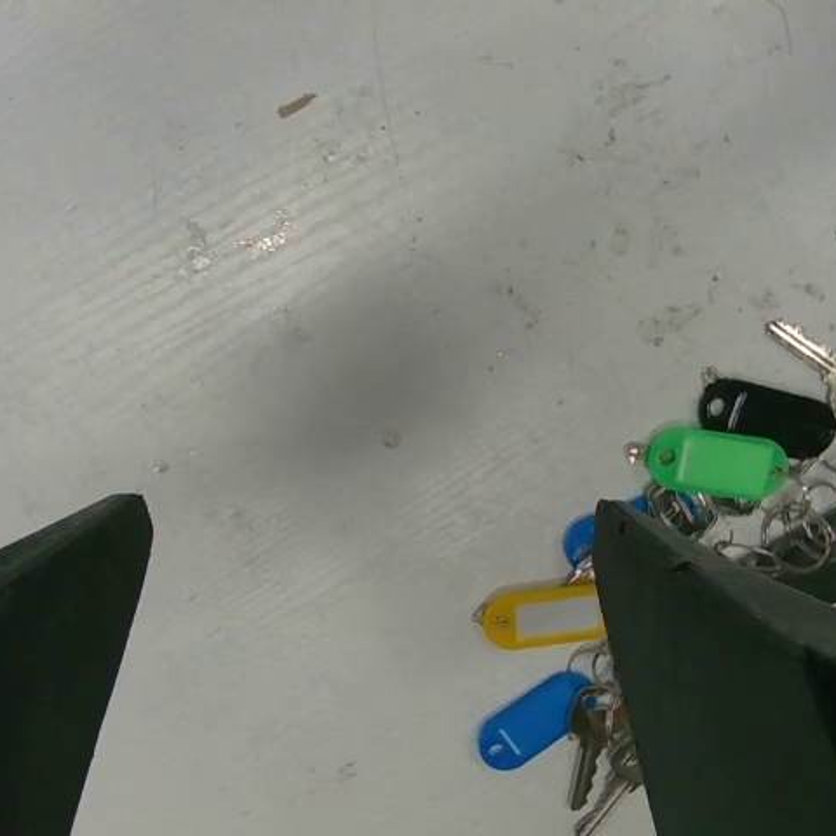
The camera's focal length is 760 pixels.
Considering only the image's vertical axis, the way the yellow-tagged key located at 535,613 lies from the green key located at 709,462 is down.
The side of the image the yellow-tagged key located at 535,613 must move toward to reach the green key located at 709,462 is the right.
